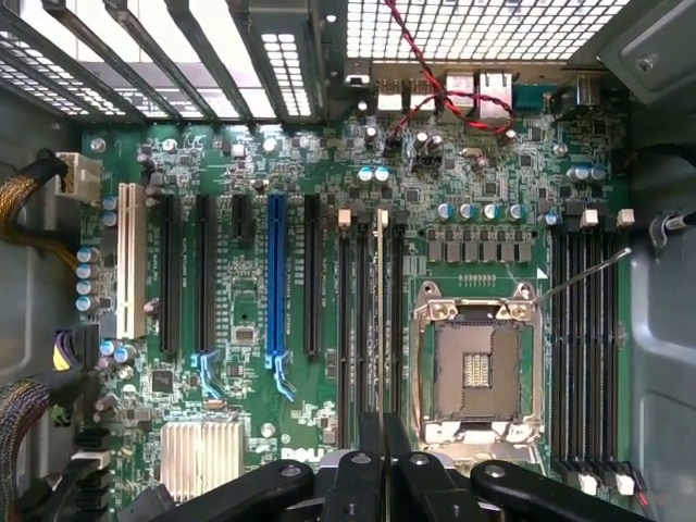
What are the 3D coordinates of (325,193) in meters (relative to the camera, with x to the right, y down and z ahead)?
(-0.013, -0.043, 0.250)

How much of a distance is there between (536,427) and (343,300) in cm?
13.5

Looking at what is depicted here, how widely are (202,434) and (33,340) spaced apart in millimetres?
101

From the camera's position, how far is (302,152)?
250 mm

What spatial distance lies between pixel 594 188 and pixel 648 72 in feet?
0.255

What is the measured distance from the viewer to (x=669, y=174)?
22.1 cm

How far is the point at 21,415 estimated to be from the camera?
170 millimetres

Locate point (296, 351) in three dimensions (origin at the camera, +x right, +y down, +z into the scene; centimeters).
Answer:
(-2.9, 5.0, 24.8)

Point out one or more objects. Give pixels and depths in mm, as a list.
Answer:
- finned heatsink (201, 450): 241 mm

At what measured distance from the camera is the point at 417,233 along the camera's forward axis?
25.0cm

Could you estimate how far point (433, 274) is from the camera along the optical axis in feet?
0.818

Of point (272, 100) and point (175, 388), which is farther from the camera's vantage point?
point (175, 388)

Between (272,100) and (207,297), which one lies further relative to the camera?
(207,297)

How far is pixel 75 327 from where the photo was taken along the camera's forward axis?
0.763ft

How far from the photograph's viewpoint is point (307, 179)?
0.250 m

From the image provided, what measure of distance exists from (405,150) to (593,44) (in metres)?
0.103

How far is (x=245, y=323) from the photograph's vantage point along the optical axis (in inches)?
9.78
